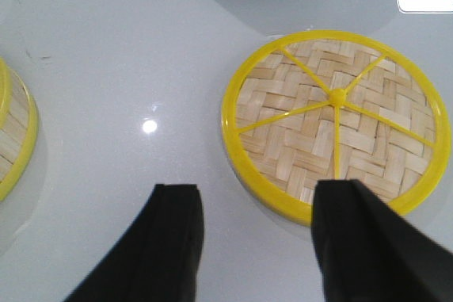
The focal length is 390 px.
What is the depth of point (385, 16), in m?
0.48
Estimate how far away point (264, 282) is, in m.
0.32
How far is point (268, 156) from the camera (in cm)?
35.5
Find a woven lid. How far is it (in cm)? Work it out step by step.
Location: (325, 104)
Endpoints: (223, 136), (445, 112)
Size in pixels = √((445 − 223)² + (136 − 112)²) = 223 px
True size ≈ 21.9 cm
Distance = focal length × true size / size in pixels = 390 × 21.9 / 223 = 38.3 cm
